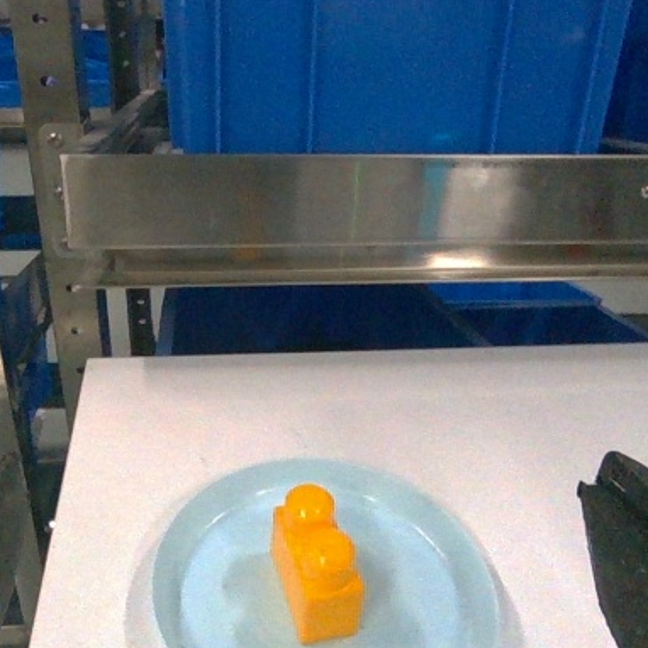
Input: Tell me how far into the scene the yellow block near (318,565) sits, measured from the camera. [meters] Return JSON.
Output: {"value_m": 0.327}
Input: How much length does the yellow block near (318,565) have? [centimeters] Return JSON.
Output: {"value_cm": 7.9}
